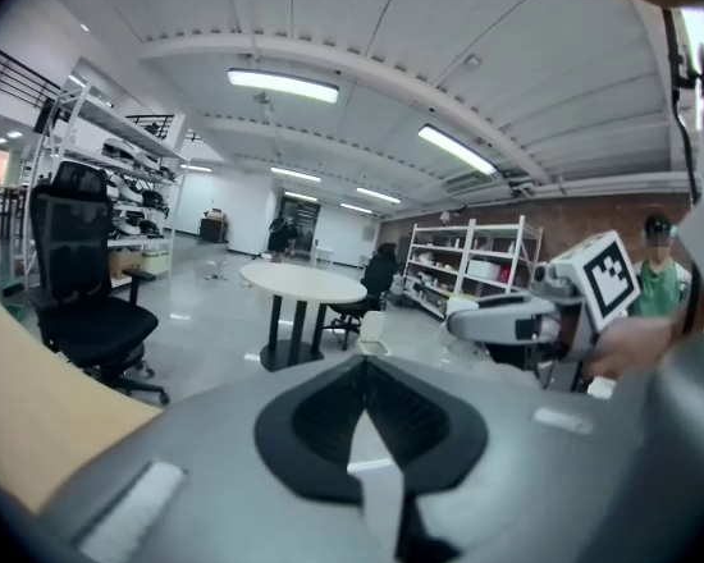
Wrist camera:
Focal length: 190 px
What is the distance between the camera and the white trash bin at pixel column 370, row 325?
1353 mm.
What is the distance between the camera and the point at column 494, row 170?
1807 mm.
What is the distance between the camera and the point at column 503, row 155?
1879 mm.
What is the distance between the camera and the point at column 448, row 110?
1321 mm.
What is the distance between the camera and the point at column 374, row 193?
4308 mm.
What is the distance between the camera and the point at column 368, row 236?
5412 mm.
